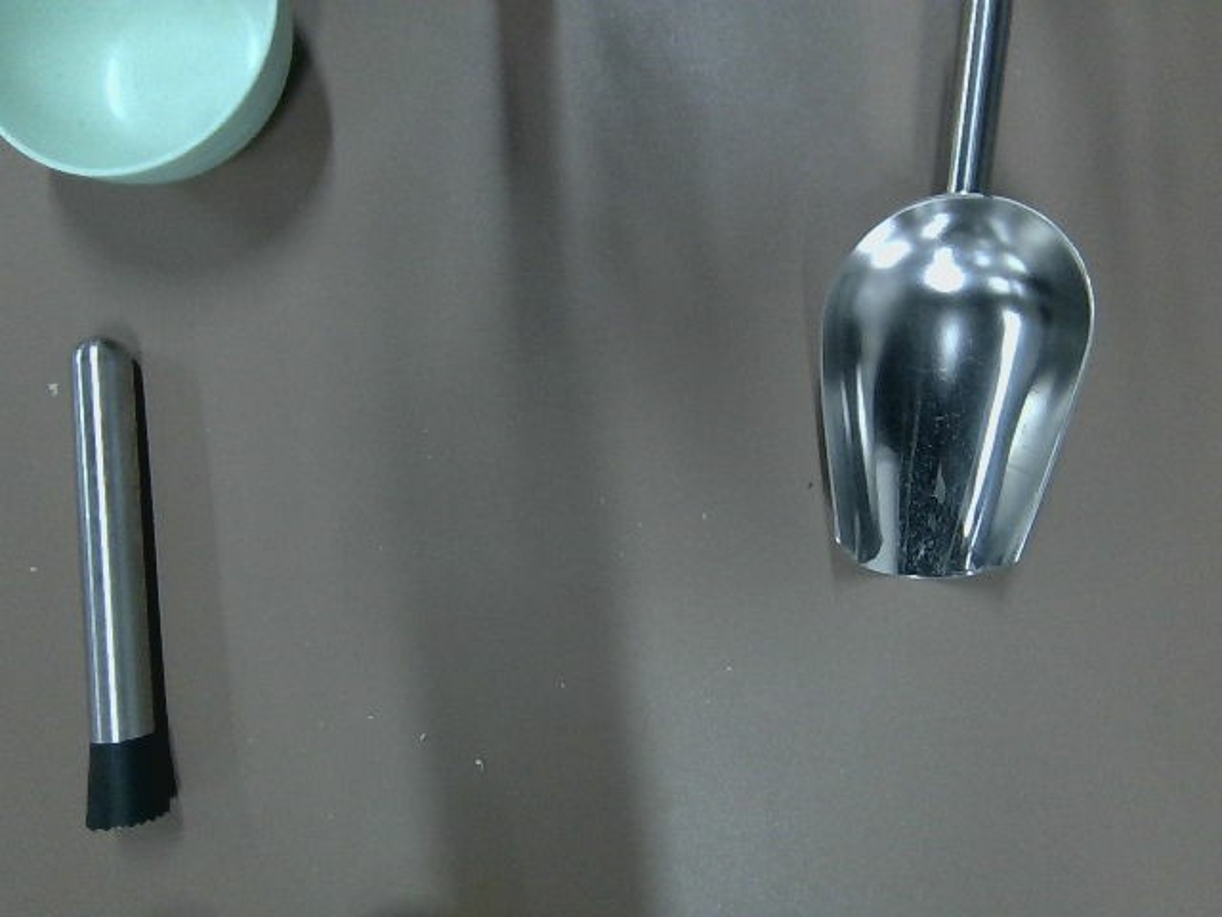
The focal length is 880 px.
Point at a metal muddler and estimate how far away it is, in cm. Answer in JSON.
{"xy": [134, 788], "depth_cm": 36.7}
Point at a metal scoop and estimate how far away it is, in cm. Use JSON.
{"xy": [957, 316], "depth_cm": 32.6}
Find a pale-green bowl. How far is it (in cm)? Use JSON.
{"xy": [121, 90], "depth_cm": 39.0}
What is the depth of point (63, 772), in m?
0.392
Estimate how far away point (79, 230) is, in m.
0.400
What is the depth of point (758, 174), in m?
0.370
